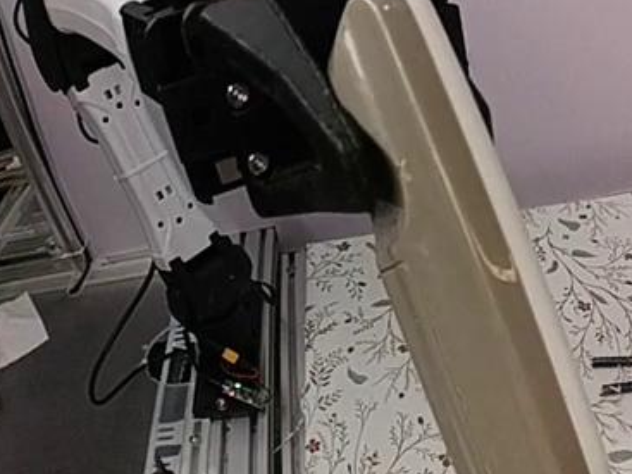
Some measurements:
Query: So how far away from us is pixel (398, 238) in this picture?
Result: 117 mm
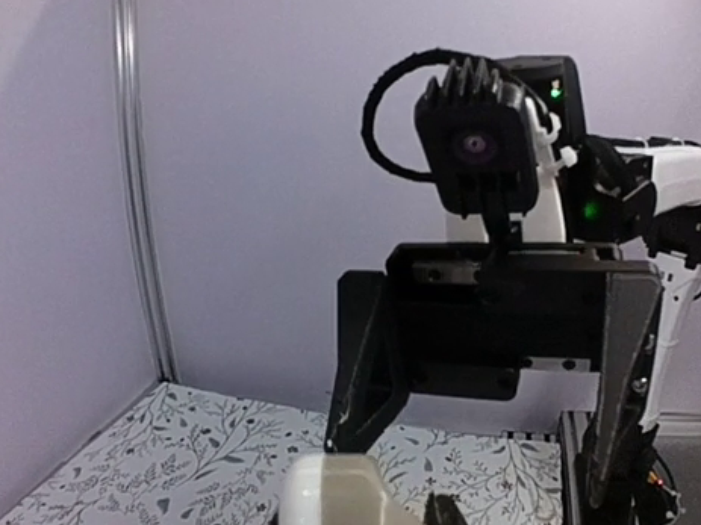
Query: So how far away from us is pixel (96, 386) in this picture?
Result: 785 mm
